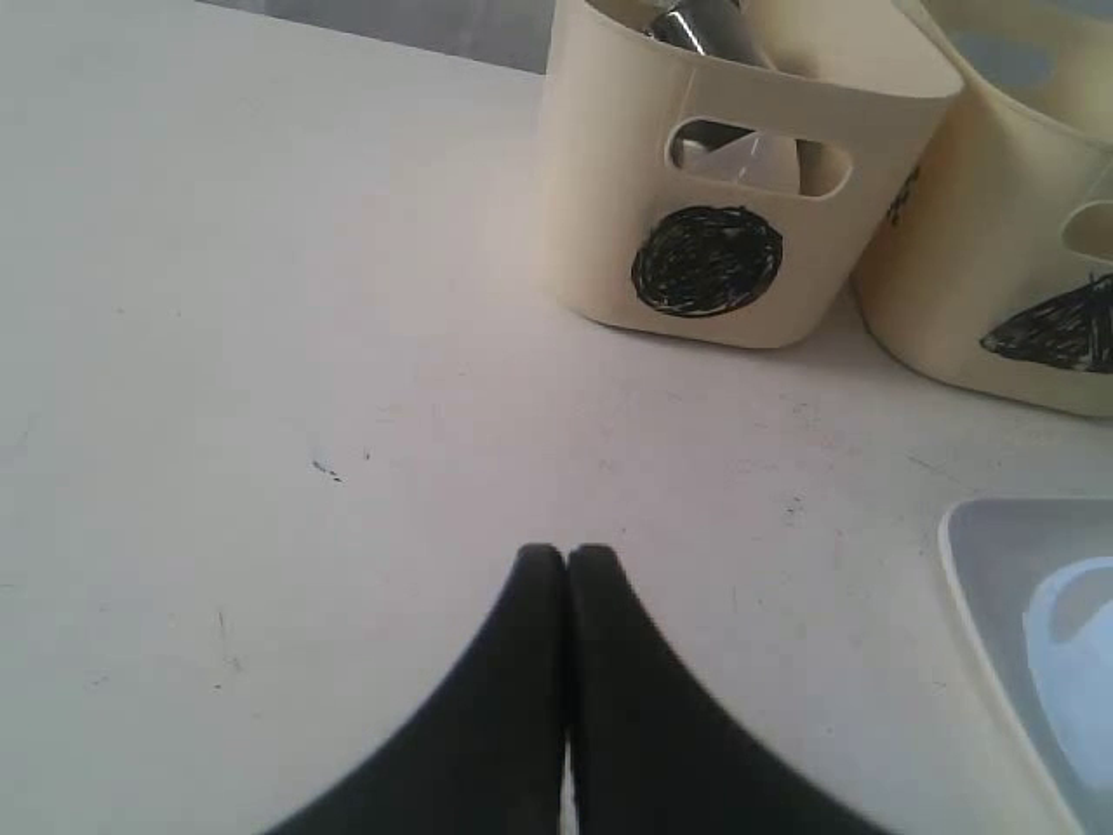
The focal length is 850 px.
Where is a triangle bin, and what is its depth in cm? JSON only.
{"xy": [1026, 227], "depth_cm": 38.0}
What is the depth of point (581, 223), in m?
0.385
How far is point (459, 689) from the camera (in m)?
0.080
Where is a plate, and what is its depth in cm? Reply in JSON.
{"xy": [1044, 644], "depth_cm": 31.9}
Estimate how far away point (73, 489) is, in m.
0.278
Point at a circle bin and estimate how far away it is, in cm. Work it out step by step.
Position in the image: (731, 174)
Endpoints: (543, 173), (905, 173)
Apparent span = 905 − 543 = 362 px
True span ≈ 15.7 cm
Depth = focal length × true span ÷ apparent span = 850 × 15.7 ÷ 362 = 36.9 cm
